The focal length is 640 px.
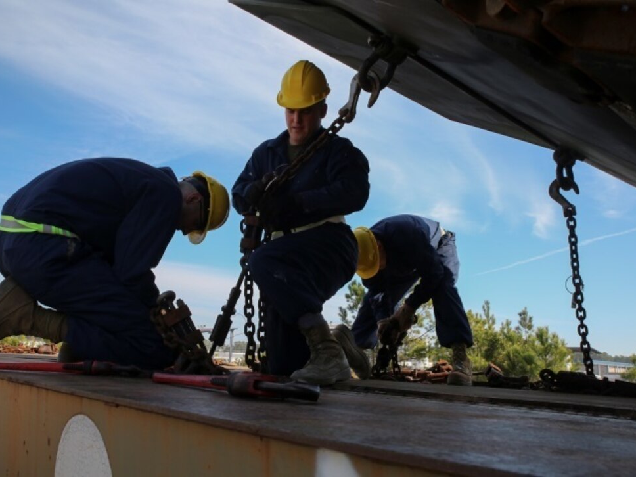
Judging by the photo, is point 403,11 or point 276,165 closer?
point 403,11

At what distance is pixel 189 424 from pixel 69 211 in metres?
2.21

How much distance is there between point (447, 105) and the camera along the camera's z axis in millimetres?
3897

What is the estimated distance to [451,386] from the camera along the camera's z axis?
3.61 metres

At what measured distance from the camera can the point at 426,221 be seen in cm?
481

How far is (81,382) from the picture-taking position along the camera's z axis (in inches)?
85.1

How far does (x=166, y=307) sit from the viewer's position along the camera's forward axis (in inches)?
117

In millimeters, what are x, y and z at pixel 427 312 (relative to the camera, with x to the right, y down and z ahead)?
(3331, 2252, 19569)

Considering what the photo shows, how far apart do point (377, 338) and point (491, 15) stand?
3445mm

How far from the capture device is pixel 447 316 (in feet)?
15.2

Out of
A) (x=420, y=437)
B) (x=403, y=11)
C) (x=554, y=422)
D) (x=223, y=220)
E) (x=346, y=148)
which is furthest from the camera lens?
(x=223, y=220)

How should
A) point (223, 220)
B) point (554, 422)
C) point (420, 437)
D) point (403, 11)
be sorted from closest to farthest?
1. point (420, 437)
2. point (554, 422)
3. point (403, 11)
4. point (223, 220)

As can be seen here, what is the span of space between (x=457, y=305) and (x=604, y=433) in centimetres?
326

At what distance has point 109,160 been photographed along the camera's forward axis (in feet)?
11.1

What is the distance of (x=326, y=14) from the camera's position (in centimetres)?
301

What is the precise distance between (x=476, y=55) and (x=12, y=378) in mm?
2226

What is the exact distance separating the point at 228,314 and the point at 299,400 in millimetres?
1378

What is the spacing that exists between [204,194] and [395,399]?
202 centimetres

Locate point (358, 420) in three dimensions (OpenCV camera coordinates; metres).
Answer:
(0.09, 0.39, 1.38)

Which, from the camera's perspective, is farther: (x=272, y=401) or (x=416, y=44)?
(x=416, y=44)

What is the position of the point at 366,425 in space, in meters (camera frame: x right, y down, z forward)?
(0.10, 0.37, 1.28)

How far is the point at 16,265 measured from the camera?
3.18 metres

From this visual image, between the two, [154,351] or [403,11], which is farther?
[154,351]
